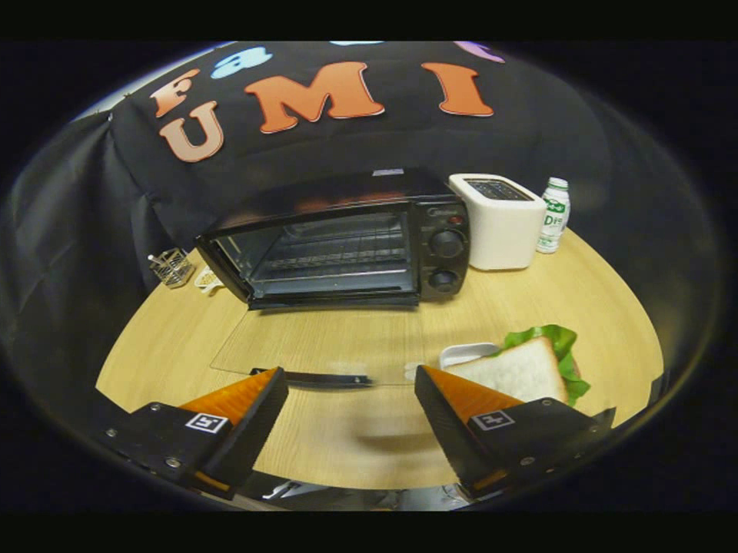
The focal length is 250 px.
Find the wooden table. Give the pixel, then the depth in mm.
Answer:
(545,299), 353 mm

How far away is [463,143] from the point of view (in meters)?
0.610

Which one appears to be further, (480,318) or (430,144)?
(430,144)

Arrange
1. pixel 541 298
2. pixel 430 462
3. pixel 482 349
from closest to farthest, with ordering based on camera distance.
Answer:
pixel 430 462, pixel 482 349, pixel 541 298

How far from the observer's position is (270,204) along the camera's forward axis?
343 millimetres

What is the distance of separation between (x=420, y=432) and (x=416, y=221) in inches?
10.36

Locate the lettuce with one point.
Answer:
(556,342)

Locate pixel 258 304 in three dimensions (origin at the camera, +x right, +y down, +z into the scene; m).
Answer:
(-0.190, 0.054, 0.402)

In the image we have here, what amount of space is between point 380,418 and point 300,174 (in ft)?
2.605

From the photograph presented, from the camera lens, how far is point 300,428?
0.230 m

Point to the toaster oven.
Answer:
(345,237)

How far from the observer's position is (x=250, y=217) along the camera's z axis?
0.306 m

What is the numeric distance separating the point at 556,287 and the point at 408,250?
0.319 metres

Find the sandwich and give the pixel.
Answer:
[522,369]

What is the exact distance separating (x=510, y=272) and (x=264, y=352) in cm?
45.2

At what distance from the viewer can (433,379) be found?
12.1 centimetres

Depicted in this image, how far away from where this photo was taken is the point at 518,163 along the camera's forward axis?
2.023ft

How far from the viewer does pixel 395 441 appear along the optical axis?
8.31 inches

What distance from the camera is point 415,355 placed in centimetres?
31.1

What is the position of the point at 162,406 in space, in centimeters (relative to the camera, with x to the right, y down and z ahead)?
(-8.5, 6.1, 6.3)

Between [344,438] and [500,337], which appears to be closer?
[344,438]
